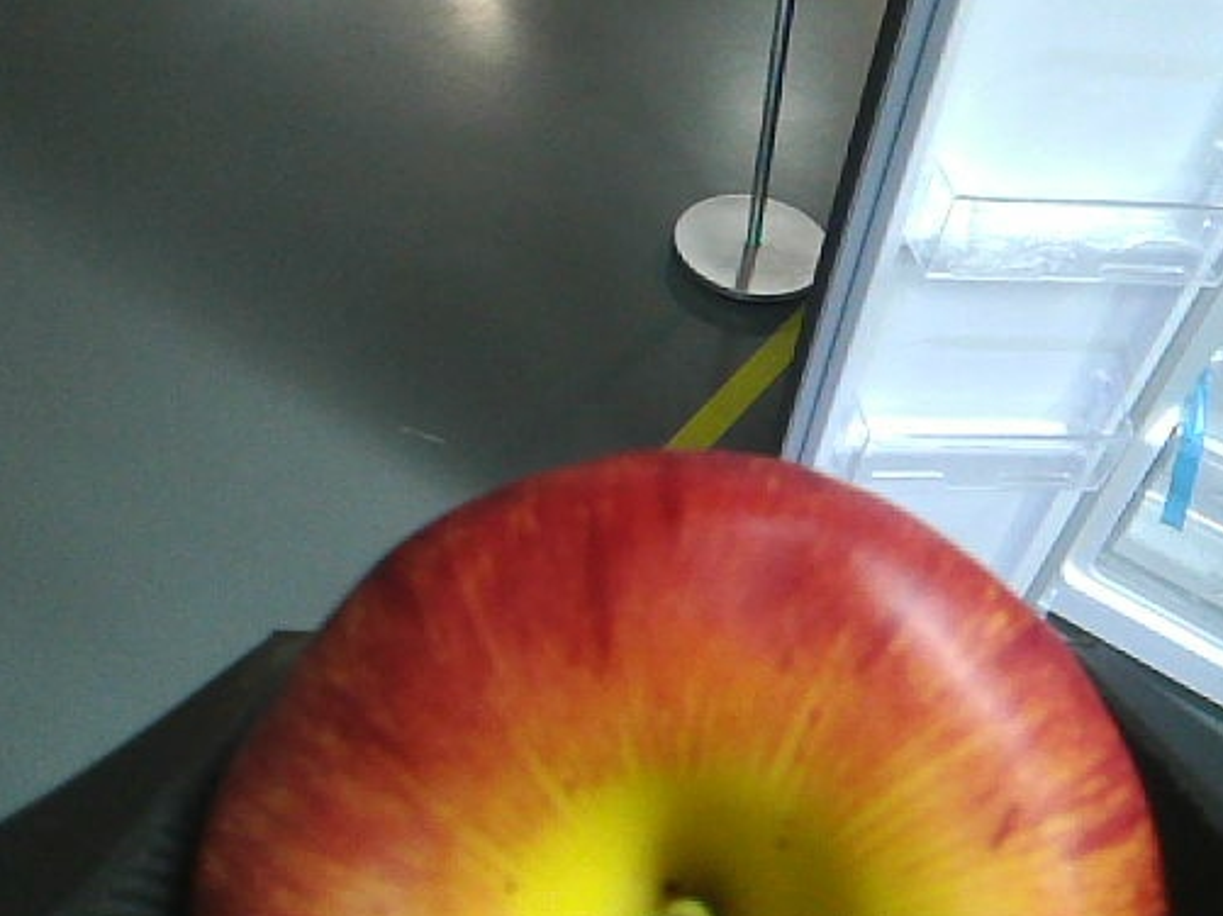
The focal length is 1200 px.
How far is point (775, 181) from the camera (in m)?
2.256
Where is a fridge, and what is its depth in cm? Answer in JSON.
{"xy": [1143, 322], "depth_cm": 113.7}
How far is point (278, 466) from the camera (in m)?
1.642
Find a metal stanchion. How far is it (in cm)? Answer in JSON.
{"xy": [749, 244], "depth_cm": 203.9}
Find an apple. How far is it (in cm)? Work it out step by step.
Pixel: (673, 753)
Endpoints: (239, 749), (1124, 749)
Apparent span = 1124 - 239 = 885 px
Actual span ~ 6.6 cm
Distance from the camera = focal length * actual span / apparent span = 1200 * 6.6 / 885 = 8.9 cm
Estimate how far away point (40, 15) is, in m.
2.384
